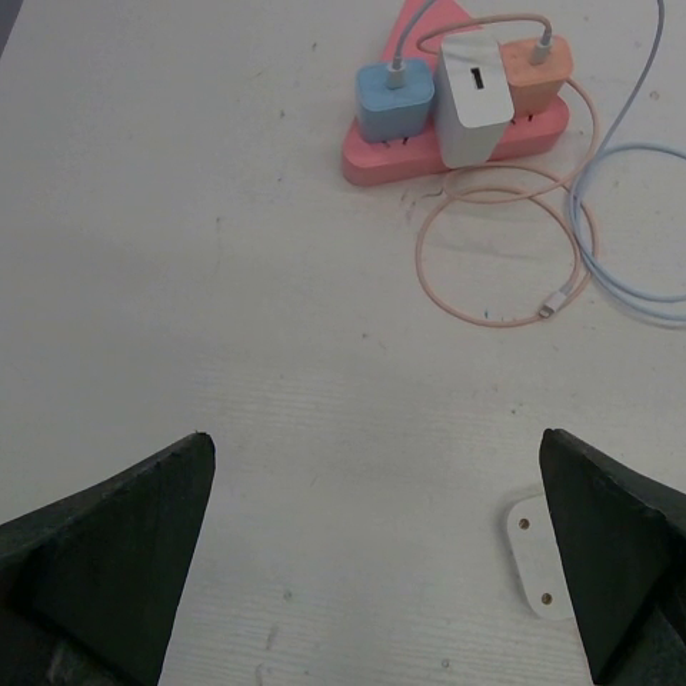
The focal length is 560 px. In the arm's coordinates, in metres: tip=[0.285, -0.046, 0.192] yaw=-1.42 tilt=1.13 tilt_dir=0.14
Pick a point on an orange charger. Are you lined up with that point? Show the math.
Orange charger: at (536, 65)
Going straight down, the gripper lands at: (382, 478)
Gap right in the picture: about 0.085 m
Gap up in the picture: about 0.226 m
Picture right, in the arm's axes = (cos(yaw), sin(yaw)) = (cos(-1.42), sin(-1.42)) = (0.150, -0.989)
Picture up, in the arm's axes = (-sin(yaw), cos(yaw)) = (0.989, 0.150)
Move = gap right * picture right + gap up * picture up = 0.085 * (0.150, -0.989) + 0.226 * (0.989, 0.150) = (0.236, -0.050) m
New position = tip + move = (0.285, -0.046) + (0.236, -0.050) = (0.521, -0.096) m
Length of the move = sqrt(0.236^2 + (-0.050)^2) = 0.241 m
Lined up (within 0.02 m)? 0.241 >= 0.02, so no
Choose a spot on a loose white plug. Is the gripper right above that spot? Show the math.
Loose white plug: at (532, 559)
Going straight down, the gripper lands at: (382, 478)
Gap right in the picture: about 0.080 m
Gap up in the picture: about -0.044 m
Picture right, in the arm's axes = (cos(yaw), sin(yaw)) = (cos(-1.42), sin(-1.42)) = (0.150, -0.989)
Picture up, in the arm's axes = (-sin(yaw), cos(yaw)) = (0.989, 0.150)
Move = gap right * picture right + gap up * picture up = 0.080 * (0.150, -0.989) + (-0.044) * (0.989, 0.150) = (-0.032, -0.086) m
New position = tip + move = (0.285, -0.046) + (-0.032, -0.086) = (0.253, -0.132) m
Length of the move = sqrt((-0.032)^2 + (-0.086)^2) = 0.092 m
Lined up (within 0.02 m)? 0.092 >= 0.02, so no
